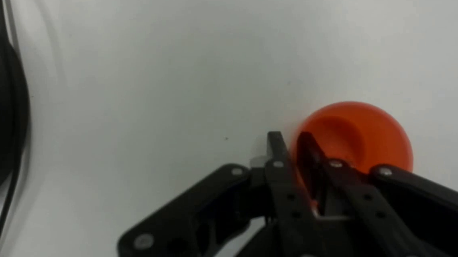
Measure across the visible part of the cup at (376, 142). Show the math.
Actual span ~ 6.2 cm
Endpoints: (312, 113), (413, 159)
Apparent span = sqrt((413 - 312)**2 + (159 - 113)**2) = 111 px
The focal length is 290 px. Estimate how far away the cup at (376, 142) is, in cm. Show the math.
Distance = focal length * actual span / apparent span = 290 * 6.2 / 111 = 16.2 cm
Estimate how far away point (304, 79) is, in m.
0.178
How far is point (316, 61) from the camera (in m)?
0.177
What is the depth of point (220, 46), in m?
0.181
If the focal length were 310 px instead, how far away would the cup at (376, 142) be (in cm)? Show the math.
Distance = focal length * actual span / apparent span = 310 * 6.2 / 111 = 17.3 cm
